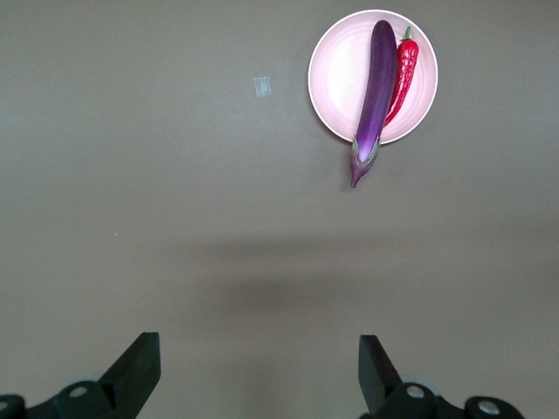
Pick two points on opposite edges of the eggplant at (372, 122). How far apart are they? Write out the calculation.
True span: about 22.6 cm
Opposite edges: (363, 175), (389, 24)
Span in pixels = sqrt((389 - 363)^2 + (175 - 24)^2) = 153 px
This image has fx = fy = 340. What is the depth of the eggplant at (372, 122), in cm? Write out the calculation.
Distance = focal length * true span / span in pixels = 340 * 22.6 / 153 = 50.2 cm
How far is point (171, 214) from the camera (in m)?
0.569
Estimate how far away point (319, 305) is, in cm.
59.0
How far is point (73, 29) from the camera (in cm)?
52.6
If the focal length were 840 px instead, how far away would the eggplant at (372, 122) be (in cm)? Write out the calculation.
Distance = focal length * true span / span in pixels = 840 * 22.6 / 153 = 124.1 cm
